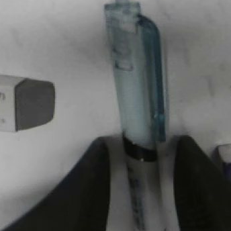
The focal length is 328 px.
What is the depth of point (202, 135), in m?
0.115
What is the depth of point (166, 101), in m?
0.111
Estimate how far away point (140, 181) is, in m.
0.112
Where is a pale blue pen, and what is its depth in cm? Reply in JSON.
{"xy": [137, 123], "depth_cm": 10.5}
